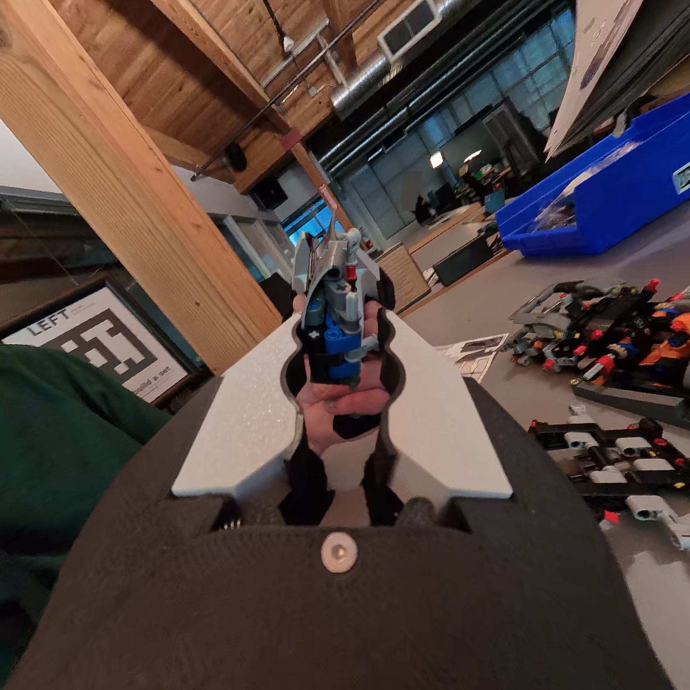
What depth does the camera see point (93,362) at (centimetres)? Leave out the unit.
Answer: 64.3
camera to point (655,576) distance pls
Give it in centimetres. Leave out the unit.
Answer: 14.1
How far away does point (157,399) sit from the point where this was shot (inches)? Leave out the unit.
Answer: 27.1
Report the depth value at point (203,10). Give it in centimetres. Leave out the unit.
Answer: 267.3
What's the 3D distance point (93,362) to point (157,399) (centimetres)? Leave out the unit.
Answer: 14.7
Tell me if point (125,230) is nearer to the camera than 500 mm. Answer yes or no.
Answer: No.
